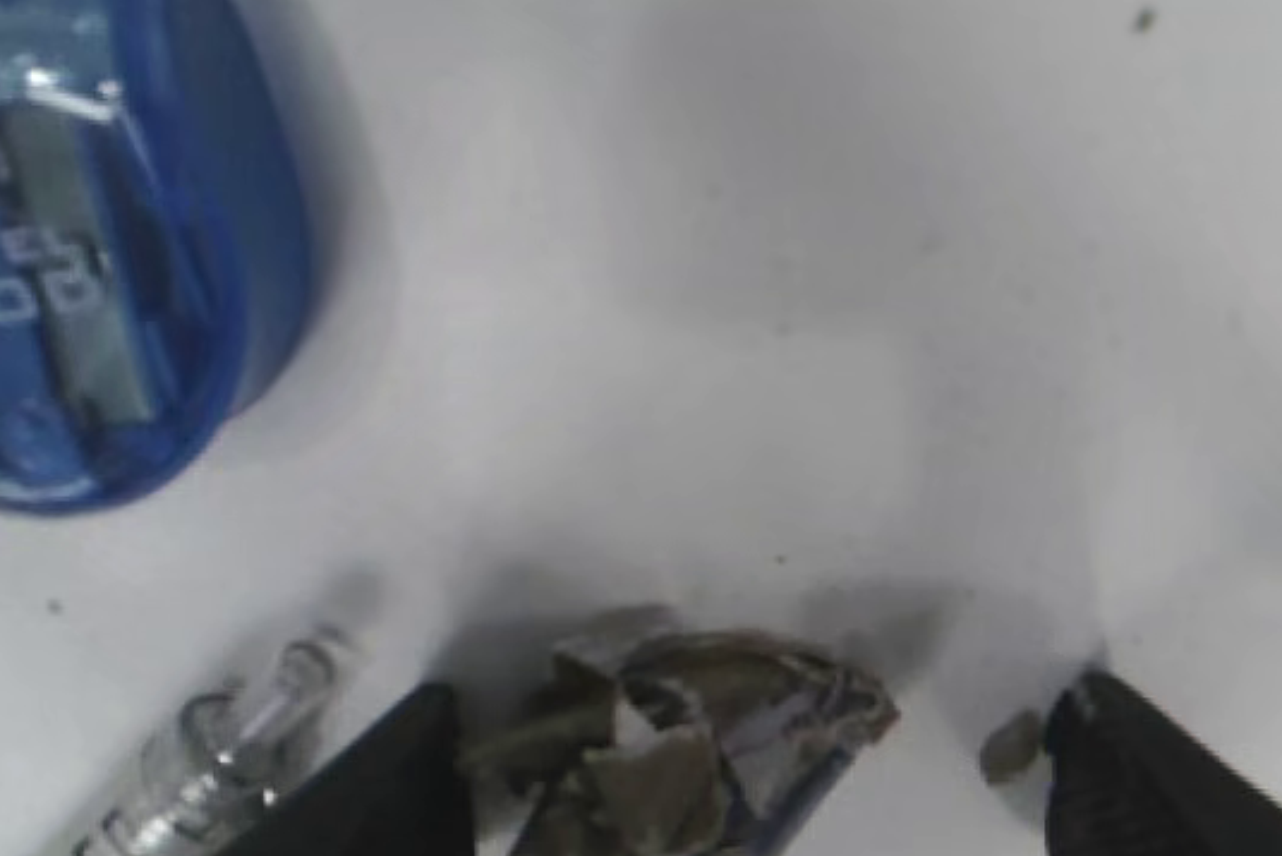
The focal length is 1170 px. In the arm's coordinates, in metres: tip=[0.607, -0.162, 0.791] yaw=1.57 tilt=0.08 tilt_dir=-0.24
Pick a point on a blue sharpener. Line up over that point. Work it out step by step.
Blue sharpener: at (113, 226)
Spot straight below the gripper: (753, 715)
Offset right in the image ≈ -0.043 m
Offset up in the image ≈ 0.056 m
Image right, in the arm's axes = (cos(yaw), sin(yaw)) = (cos(1.57), sin(1.57)) = (0.001, 1.000)
Image up, in the arm's axes = (-sin(yaw), cos(yaw)) = (-1.000, 0.001)
Move = offset right × image right + offset up × image up = -0.043 × (0.001, 1.000) + 0.056 × (-1.000, 0.001) = (-0.056, -0.043) m
Target = tip + move = (0.607, -0.162) + (-0.056, -0.043) = (0.551, -0.205) m
Length of the move = √((-0.056)² + (-0.043)²) = 0.071 m
Lined up before the move (within 0.02 m)? 0.071 ≥ 0.02, so no
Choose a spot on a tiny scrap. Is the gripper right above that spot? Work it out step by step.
Tiny scrap: at (1007, 746)
Spot straight below the gripper: (753, 715)
Offset right in the image ≈ 0.026 m
Offset up in the image ≈ -0.002 m
Image right, in the arm's axes = (cos(yaw), sin(yaw)) = (cos(1.57), sin(1.57)) = (0.001, 1.000)
Image up, in the arm's axes = (-sin(yaw), cos(yaw)) = (-1.000, 0.001)
Move = offset right × image right + offset up × image up = 0.026 × (0.001, 1.000) + (-0.002) × (-1.000, 0.001) = (0.002, 0.026) m
Target = tip + move = (0.607, -0.162) + (0.002, 0.026) = (0.609, -0.136) m
Length of the move = √(0.002² + 0.026²) = 0.026 m
Lined up (within 0.02 m)? 0.026 ≥ 0.02, so no
